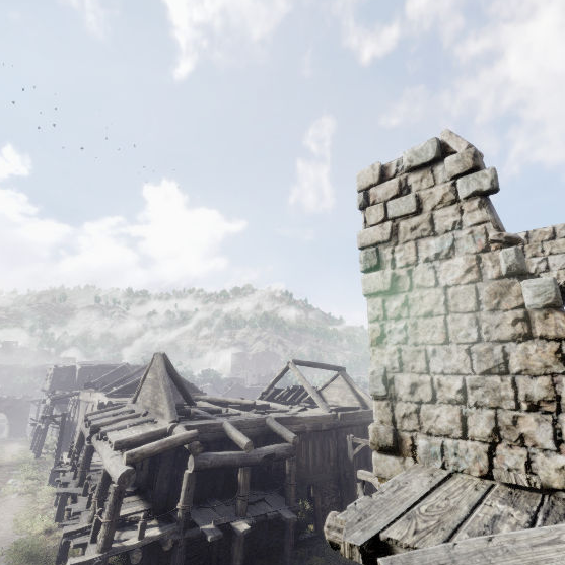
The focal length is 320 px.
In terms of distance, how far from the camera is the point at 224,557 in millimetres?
13932

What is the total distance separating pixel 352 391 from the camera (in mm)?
24319

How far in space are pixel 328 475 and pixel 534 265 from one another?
14937mm

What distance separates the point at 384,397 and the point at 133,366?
47482 mm

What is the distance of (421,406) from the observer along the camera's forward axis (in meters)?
4.65

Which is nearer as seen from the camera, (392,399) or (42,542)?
(392,399)

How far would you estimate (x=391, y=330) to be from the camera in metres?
5.18

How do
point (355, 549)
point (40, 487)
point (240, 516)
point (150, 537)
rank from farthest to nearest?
point (40, 487) → point (240, 516) → point (150, 537) → point (355, 549)

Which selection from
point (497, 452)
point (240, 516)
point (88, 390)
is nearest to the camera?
point (497, 452)

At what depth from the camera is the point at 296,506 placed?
1381 cm

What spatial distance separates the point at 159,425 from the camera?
15216mm

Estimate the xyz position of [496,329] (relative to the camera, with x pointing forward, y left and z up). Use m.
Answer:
(4.15, -2.83, -0.61)

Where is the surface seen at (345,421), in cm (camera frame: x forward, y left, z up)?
(1929, -380, -828)

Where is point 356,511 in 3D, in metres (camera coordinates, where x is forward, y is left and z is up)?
(3.19, -0.74, -2.26)

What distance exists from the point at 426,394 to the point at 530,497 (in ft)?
4.97

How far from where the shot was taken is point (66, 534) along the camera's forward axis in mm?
11611

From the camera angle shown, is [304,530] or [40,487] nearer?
[304,530]

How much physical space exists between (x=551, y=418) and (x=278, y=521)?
1582cm

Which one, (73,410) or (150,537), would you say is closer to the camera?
(150,537)

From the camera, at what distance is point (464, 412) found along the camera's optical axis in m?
4.25

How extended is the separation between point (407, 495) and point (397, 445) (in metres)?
1.29

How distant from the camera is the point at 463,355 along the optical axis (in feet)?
14.4

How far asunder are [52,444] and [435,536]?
140ft
